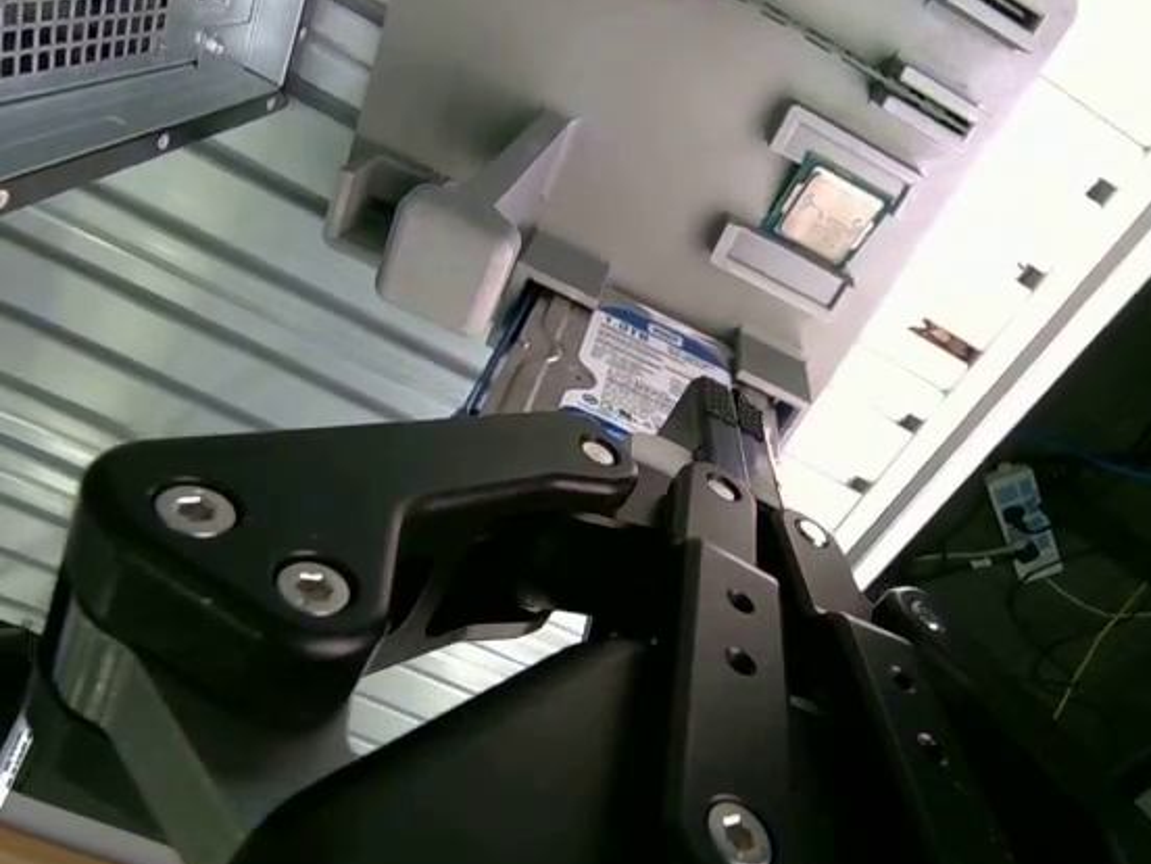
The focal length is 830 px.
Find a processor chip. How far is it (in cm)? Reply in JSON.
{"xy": [826, 211], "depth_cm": 31.3}
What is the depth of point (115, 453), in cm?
7.3
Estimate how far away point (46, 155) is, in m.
0.201
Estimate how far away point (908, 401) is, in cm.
37.4
